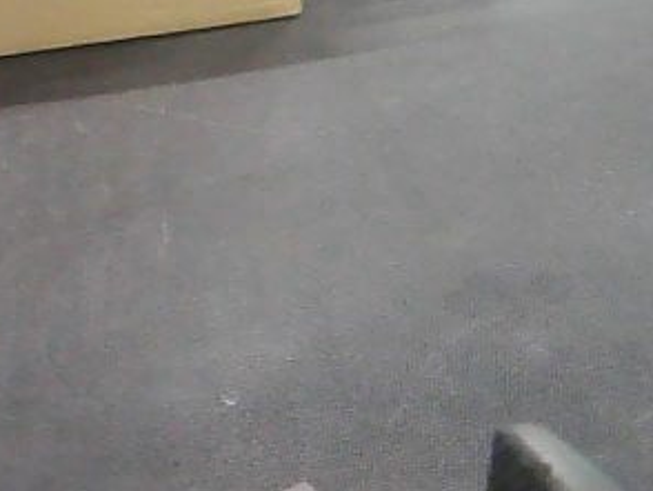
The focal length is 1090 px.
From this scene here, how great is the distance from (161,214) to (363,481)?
28.8cm

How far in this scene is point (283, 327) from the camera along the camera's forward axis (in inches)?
23.37

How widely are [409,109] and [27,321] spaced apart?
33.8 centimetres

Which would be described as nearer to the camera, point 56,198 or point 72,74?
point 56,198

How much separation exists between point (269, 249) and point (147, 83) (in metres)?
0.309

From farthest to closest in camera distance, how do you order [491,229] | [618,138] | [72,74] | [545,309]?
[72,74], [618,138], [491,229], [545,309]

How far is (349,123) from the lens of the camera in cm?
81.0

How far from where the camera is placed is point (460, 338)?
0.573m

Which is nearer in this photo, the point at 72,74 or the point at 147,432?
the point at 147,432

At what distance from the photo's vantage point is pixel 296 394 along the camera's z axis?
545mm

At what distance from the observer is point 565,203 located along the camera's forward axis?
0.681 m

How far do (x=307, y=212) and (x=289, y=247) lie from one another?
4.4cm

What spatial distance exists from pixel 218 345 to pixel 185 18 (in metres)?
0.495

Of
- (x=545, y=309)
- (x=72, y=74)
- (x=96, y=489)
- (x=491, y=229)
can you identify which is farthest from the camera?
(x=72, y=74)

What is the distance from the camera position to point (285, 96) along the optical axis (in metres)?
0.862

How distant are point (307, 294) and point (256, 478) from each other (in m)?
0.148

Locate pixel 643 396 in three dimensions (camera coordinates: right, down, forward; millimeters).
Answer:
(146, 70, 524)

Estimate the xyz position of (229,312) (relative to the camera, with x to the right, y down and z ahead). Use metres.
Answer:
(-0.054, 0.037, 0.611)

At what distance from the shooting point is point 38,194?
0.759 meters

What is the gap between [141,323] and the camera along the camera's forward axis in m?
0.609

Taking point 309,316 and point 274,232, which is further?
point 274,232

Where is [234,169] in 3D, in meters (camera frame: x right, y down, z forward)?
(-0.064, -0.053, 0.762)

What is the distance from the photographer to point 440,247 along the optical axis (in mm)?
650
